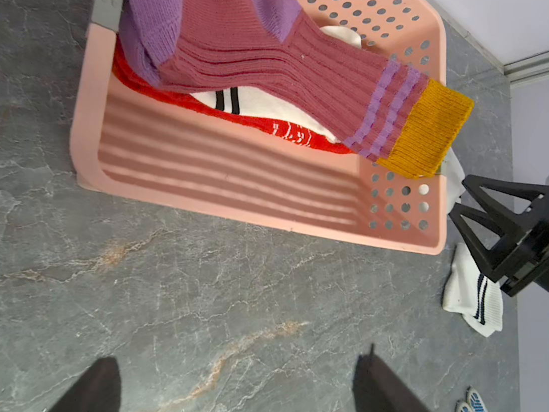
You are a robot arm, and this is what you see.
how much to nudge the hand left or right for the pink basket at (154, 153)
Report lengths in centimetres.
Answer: 5 centimetres left
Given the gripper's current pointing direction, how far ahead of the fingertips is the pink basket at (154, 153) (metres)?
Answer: 0.16 metres
